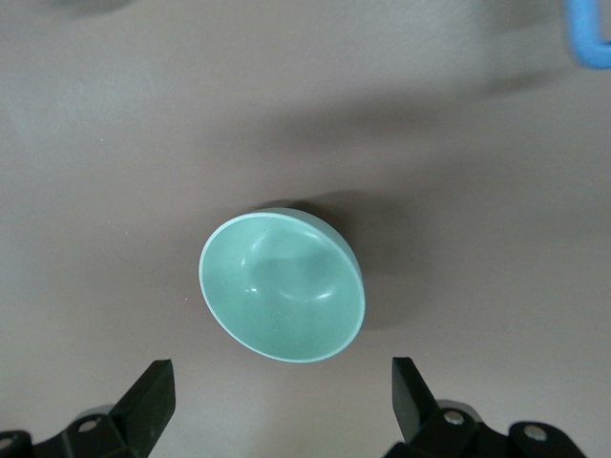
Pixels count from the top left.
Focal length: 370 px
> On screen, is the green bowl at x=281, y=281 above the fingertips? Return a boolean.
True
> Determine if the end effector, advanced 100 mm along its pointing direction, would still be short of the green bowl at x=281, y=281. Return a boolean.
True
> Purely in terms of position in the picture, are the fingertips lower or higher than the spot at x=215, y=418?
Higher
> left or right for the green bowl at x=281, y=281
left
